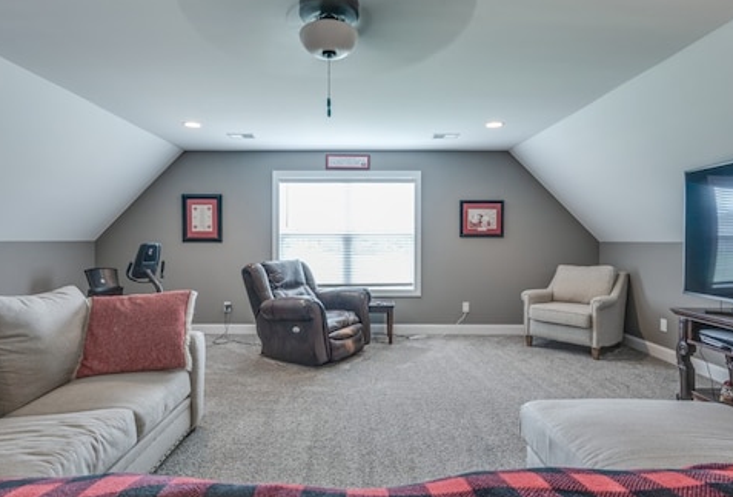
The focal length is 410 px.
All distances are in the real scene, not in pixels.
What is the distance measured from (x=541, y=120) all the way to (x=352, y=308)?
2.58 m

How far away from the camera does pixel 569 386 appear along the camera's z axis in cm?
322

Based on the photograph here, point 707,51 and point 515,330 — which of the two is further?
point 515,330

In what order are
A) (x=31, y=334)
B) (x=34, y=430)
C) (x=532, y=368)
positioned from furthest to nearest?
(x=532, y=368)
(x=31, y=334)
(x=34, y=430)

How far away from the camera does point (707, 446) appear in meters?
1.40

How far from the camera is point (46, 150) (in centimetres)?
323

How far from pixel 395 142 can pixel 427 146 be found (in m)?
0.45

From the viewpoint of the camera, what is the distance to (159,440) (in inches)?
76.9

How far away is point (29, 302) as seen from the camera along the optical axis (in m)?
1.93

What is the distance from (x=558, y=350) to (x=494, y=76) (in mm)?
2926

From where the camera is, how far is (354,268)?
5.08 meters

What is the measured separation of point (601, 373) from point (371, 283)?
2.58 m

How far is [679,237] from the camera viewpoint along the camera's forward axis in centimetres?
373

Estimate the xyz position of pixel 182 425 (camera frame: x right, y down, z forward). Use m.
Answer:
(-1.02, 0.98, 2.21)

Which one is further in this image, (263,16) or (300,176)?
(300,176)

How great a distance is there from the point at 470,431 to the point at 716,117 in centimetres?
249

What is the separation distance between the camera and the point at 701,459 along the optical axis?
1.31m

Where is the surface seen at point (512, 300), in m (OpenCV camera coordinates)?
(1.79, 0.64, 5.00)

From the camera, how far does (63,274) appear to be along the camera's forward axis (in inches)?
174

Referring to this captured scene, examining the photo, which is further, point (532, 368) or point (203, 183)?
point (203, 183)

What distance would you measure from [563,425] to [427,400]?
1.44 meters

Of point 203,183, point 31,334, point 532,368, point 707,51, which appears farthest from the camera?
point 203,183

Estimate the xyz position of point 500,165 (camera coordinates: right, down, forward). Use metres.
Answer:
(1.64, -1.02, 5.01)
